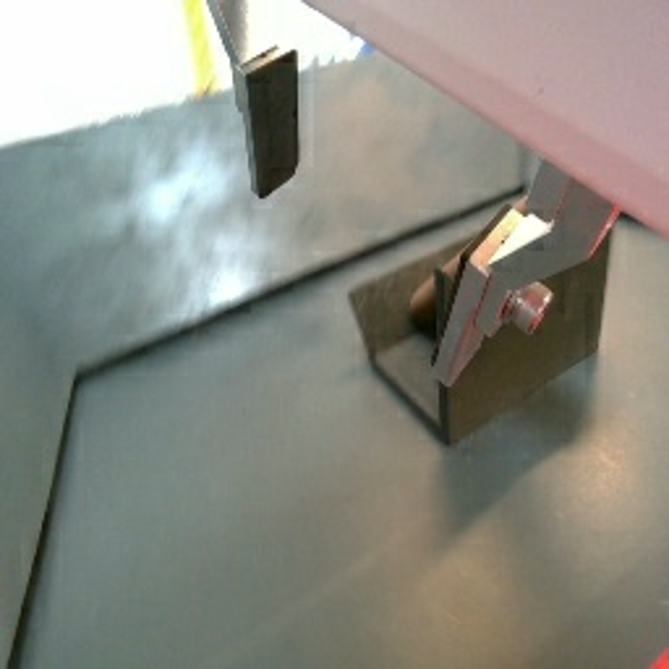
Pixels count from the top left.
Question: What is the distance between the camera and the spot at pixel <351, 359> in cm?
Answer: The photo places the spot at pixel <351, 359> at a depth of 29.7 centimetres.

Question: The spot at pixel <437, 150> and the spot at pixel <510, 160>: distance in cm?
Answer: A string stretched from the spot at pixel <437, 150> to the spot at pixel <510, 160> would measure 9.8 centimetres.

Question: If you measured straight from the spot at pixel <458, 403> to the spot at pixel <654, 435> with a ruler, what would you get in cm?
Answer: The straight-line distance between the spot at pixel <458, 403> and the spot at pixel <654, 435> is 9.4 centimetres.

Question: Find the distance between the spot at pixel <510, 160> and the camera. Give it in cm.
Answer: The camera is separated from the spot at pixel <510, 160> by 50.4 centimetres.

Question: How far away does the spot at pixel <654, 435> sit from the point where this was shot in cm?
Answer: The spot at pixel <654, 435> lies at roughly 19.8 centimetres from the camera.

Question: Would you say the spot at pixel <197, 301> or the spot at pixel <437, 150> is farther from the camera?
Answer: Comparing the spot at pixel <197, 301> with the spot at pixel <437, 150>, the object at greater depth is the spot at pixel <437, 150>.

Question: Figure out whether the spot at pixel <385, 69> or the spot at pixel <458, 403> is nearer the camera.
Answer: Between the spot at pixel <385, 69> and the spot at pixel <458, 403>, the nearer to the camera turns out to be the spot at pixel <458, 403>.

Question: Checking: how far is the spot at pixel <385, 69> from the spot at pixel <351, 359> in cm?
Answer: The distance separating the spot at pixel <385, 69> and the spot at pixel <351, 359> is roughly 34.1 centimetres.

